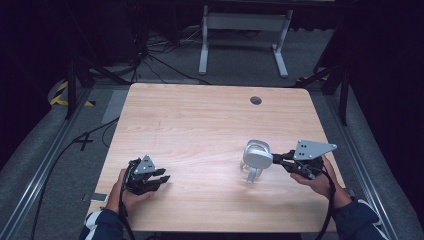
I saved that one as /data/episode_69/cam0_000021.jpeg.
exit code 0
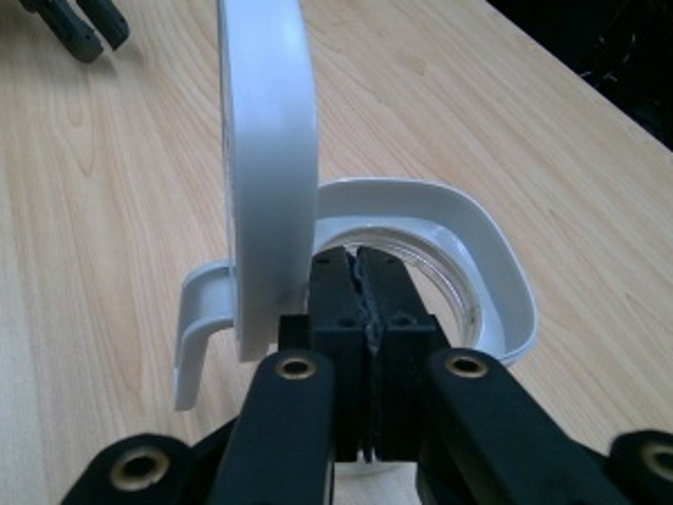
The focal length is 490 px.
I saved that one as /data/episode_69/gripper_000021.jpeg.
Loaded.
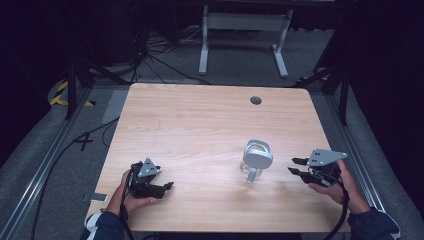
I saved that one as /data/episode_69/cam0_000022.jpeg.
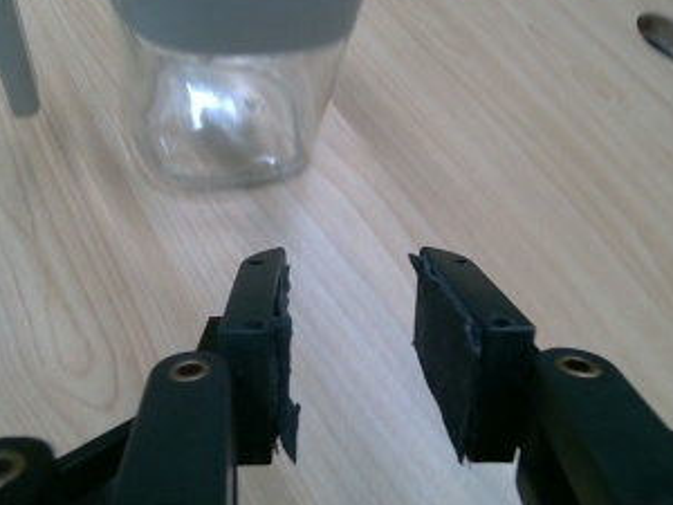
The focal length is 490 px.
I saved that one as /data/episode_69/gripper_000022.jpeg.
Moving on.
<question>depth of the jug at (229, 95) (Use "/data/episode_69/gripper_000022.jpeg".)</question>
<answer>Depth: 21.6 cm.</answer>
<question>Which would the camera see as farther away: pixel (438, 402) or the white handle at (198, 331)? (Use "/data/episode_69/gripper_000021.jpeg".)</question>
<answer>My answer is the white handle at (198, 331).</answer>
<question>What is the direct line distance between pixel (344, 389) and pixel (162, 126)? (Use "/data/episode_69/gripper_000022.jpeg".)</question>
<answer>Approximately 12.8 cm.</answer>
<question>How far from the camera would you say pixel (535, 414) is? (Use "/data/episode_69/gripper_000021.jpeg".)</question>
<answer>It's about 6.3 cm away.</answer>
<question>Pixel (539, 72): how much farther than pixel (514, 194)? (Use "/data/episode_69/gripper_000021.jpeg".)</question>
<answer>13.5 cm more distance.</answer>
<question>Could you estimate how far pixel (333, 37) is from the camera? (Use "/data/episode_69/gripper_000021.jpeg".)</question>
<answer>It's about 45.4 cm away.</answer>
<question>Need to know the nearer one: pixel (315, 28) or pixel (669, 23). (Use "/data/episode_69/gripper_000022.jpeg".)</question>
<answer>Pretty sure it's pixel (315, 28).</answer>
